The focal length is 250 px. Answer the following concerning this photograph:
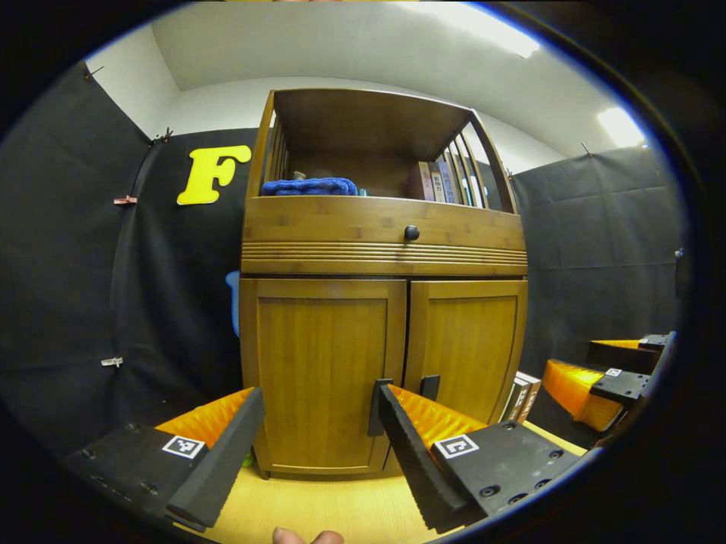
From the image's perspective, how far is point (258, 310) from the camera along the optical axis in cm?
36.2

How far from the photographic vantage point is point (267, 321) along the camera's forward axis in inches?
14.39

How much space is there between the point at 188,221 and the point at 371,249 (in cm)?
75.3

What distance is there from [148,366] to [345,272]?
3.015ft

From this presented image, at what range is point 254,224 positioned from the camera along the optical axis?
375mm

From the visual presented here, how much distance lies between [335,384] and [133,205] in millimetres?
1057

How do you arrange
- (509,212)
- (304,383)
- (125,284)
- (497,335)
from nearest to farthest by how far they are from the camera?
(304,383) → (497,335) → (509,212) → (125,284)

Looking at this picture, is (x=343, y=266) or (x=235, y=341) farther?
(x=235, y=341)

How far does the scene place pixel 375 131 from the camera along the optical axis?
0.69 m

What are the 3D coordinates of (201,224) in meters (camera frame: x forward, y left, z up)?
(0.732, 0.587, 0.209)

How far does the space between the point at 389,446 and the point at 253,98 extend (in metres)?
1.69

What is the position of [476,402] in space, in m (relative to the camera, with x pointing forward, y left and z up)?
(0.407, -0.257, -0.307)

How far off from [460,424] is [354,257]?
33.0cm

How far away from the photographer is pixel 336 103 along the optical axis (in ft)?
1.75

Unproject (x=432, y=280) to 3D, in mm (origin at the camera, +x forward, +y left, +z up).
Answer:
(416, -123, -17)

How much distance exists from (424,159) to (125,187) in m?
1.25

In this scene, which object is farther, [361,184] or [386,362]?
[361,184]

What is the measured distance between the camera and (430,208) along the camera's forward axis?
16.73 inches

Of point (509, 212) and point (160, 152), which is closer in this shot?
point (509, 212)

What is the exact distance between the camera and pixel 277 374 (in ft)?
1.18

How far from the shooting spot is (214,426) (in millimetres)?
77

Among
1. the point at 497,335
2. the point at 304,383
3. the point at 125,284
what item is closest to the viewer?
the point at 304,383

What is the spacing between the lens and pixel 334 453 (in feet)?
1.20
